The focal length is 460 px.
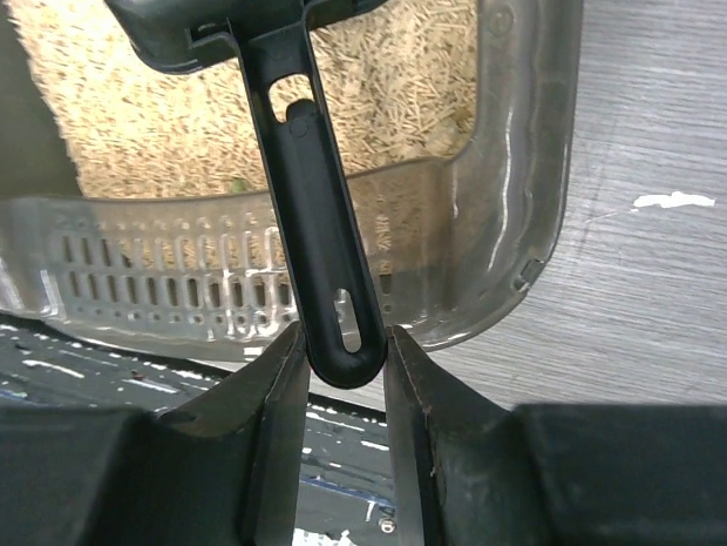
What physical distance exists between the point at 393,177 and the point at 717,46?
0.482 feet

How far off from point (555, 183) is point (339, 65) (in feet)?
0.351

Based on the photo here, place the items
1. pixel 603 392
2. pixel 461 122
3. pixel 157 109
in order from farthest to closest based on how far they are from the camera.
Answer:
pixel 603 392 > pixel 157 109 > pixel 461 122

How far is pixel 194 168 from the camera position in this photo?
9.19 inches

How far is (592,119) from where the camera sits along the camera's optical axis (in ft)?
0.668

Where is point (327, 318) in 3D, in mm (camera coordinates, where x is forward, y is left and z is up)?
(135, 10, -13)

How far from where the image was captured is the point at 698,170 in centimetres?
20.2

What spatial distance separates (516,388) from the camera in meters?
0.255

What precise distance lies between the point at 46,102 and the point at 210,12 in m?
0.154

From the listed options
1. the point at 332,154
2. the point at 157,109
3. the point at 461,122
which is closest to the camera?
the point at 332,154

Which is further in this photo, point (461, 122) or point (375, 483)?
point (375, 483)

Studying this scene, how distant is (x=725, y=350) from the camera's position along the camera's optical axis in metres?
0.226

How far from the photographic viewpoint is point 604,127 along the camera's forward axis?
0.204 m

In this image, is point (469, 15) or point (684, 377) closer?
point (469, 15)

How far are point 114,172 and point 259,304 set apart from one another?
131 millimetres

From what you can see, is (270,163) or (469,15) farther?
(469,15)

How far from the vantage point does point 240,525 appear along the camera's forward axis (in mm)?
63

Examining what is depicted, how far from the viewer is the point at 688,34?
0.614 ft

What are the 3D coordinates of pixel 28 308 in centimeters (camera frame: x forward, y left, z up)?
(19.8, 14.8, -1.6)

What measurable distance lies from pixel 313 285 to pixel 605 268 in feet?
0.522

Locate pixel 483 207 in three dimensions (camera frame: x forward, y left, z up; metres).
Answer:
(0.139, -0.036, 0.020)

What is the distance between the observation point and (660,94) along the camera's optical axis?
196 mm

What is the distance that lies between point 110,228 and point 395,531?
256 millimetres
